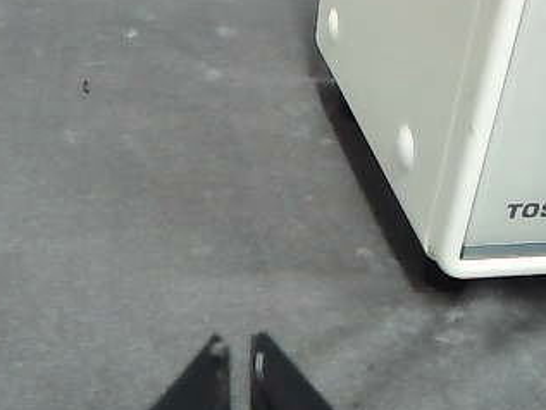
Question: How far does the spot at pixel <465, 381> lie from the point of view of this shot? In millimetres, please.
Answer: 282 millimetres

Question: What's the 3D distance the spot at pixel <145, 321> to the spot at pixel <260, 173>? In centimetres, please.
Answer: 11.5 centimetres

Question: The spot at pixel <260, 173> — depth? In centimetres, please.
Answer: 38.3 centimetres

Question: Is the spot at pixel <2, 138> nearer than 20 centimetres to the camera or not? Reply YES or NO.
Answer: NO

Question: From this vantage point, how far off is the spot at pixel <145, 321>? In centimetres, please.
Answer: 29.5 centimetres

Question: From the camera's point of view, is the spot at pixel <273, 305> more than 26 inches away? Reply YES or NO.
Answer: NO

